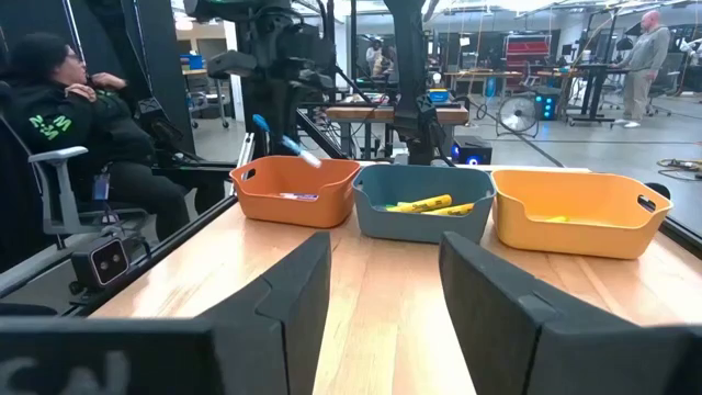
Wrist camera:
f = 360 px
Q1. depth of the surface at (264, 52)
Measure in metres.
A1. About 0.451 metres

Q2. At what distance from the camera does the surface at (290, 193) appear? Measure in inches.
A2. About 28.0 inches

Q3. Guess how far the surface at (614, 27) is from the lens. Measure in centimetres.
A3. About 361.4 centimetres

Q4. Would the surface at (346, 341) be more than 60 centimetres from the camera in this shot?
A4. Nope

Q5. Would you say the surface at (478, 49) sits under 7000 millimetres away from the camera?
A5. Yep

